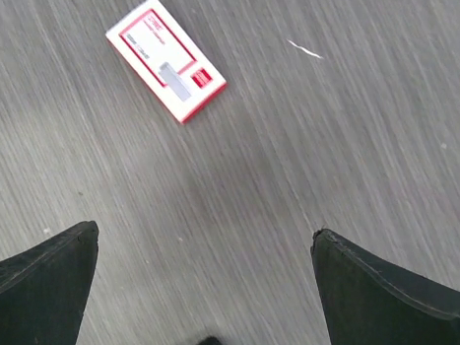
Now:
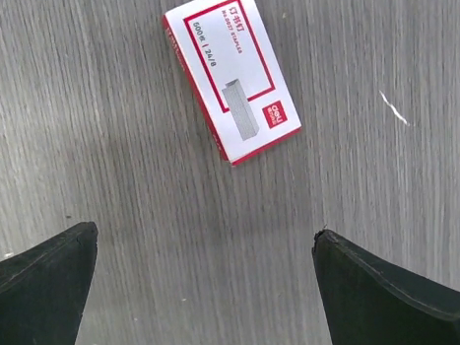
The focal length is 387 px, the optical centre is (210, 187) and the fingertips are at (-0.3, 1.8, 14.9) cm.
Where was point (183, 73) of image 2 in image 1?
[131, 70]
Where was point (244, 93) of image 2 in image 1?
[174, 70]
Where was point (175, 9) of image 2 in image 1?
[111, 30]
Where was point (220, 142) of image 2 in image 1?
[168, 109]
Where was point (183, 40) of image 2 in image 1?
[122, 48]
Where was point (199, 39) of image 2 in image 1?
[133, 44]
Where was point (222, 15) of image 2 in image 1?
[144, 23]
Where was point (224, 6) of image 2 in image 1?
[143, 17]
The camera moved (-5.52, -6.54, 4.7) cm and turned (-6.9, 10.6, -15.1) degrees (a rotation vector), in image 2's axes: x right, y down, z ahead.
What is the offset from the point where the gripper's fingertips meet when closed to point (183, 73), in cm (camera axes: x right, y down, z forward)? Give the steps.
In image 1: (131, 70)
Lens distortion: small
Without the rotation = (131, 70) rotated by (6.9, -10.6, 15.1) degrees = (91, -19)
Disparity in x = 91 − 183 = -92 px
Pixels from centre = 91 − 210 = -119 px
Depth = (focal length × move right − pixels from centre × move ahead) ÷ disparity = (387 × (-5.52) − (-119) × 4.7) ÷ (-92) = (-2136.24 − (-559.3)) ÷ (-92) = -1576.94 ÷ (-92) = 17.1 cm
Right of the camera = (x − centre x) × depth ÷ focal length = (183 − 210) × 17.1 ÷ 387 = -1.2 cm
Down from the camera = (y − centre y) × depth ÷ focal length = (73 − 187) × 17.1 ÷ 387 = -5.0 cm
Offset = (right, down, depth) − fingertips = (-1.2, -5.0, 17.1) − (-0.3, 1.8, 14.9) = (-0.9, -6.8, 2.2) cm
Between the fingers? no
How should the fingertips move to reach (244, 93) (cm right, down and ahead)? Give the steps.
In image 1: (174, 70)
Lens distortion: small
Without the rotation = (174, 70) rotated by (6.9, -10.6, 15.1) degrees = (138, -3)
Disparity in x = 138 − 244 = -106 px
Pixels from centre = 138 − 210 = -72 px
Depth = (focal length × move right − pixels from centre × move ahead) ÷ disparity = (387 × (-5.52) − (-72) × 4.7) ÷ (-106) = (-2136.24 − (-338.4)) ÷ (-106) = -1797.84 ÷ (-106) = 17.0 cm
Right of the camera = (x − centre x) × depth ÷ focal length = (244 − 210) × 17.0 ÷ 387 = 1.5 cm
Down from the camera = (y − centre y) × depth ÷ focal length = (93 − 187) × 17.0 ÷ 387 = -4.1 cm
Offset = (right, down, depth) − fingertips = (1.5, -4.1, 17.0) − (-0.3, 1.8, 14.9) = (1.8, -5.9, 2.1) cm
Between the fingers? no
